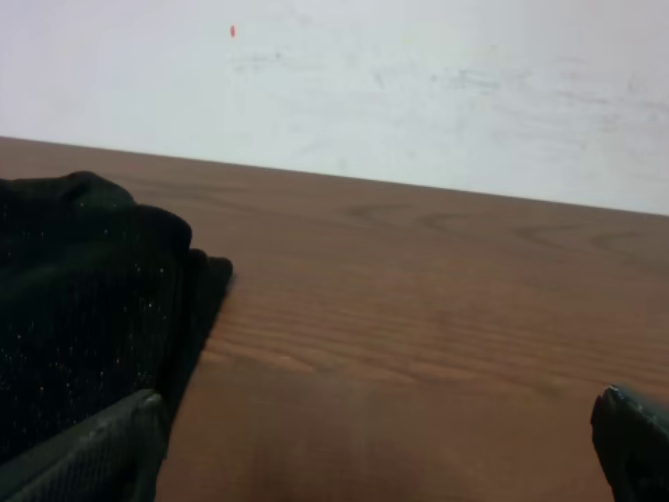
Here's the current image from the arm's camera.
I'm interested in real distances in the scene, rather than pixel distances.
Input: What is the direct line distance between the point at (403, 102) and the point at (21, 219)? Tell me briefly.
Output: 405 mm
Input: quick q: the point at (502, 332) under 690 mm from the cam?
Output: Yes.
Input: Depth reading at the point at (307, 117)? Tell me briefly.
Output: It's 577 mm away.
